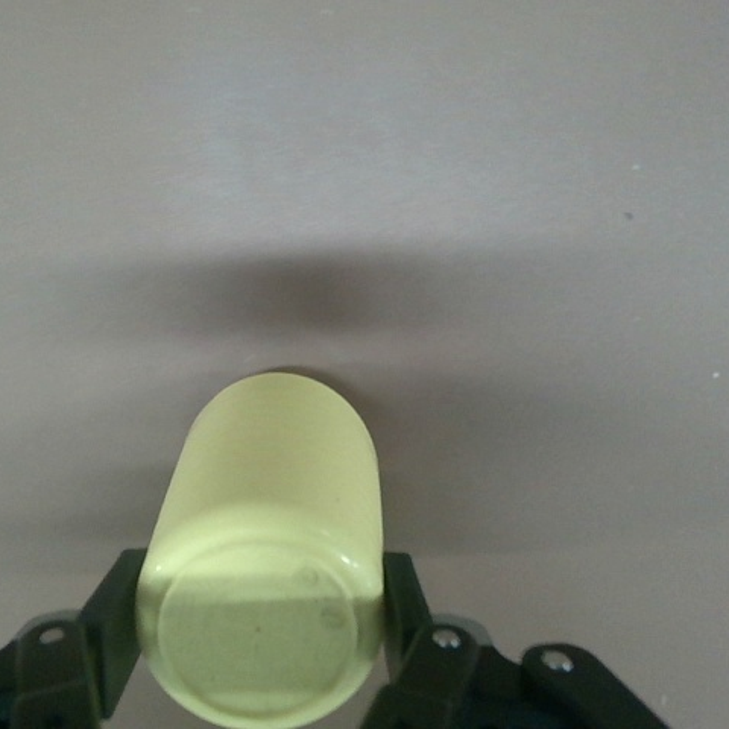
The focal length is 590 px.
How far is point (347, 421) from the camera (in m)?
0.188
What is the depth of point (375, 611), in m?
0.126
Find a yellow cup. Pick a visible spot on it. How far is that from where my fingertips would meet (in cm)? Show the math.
Where the fingertips would meet: pixel (270, 580), depth ~ 16.4 cm
Yellow cup: pixel (260, 596), depth ~ 12.2 cm
Ahead = object depth - fingertip depth = 12.2 - 16.4 = -4.2 cm
Right of the fingertips ~ 0.1 cm
Down from the fingertips ~ -1.2 cm
Distance = sqrt(ahead**2 + right**2 + down**2) = sqrt((-4.2)**2 + 0.1**2 + (-1.2)**2) = 4.4 cm
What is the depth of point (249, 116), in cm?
20.4
